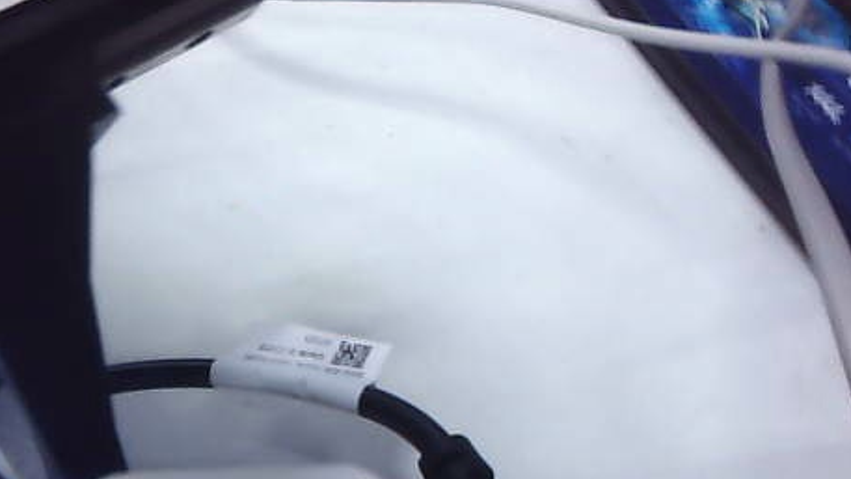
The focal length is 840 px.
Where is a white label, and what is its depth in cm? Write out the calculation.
Position in the image: (291, 358)
Opposite edges: (233, 351), (375, 376)
Size in pixels = √((375 - 233)² + (376 - 351)²) = 144 px
Actual size ≈ 3.3 cm
Depth = focal length × actual size / size in pixels = 840 × 3.3 / 144 = 19.2 cm
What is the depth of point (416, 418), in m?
0.168
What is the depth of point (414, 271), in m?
0.227
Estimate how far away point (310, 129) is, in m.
0.259
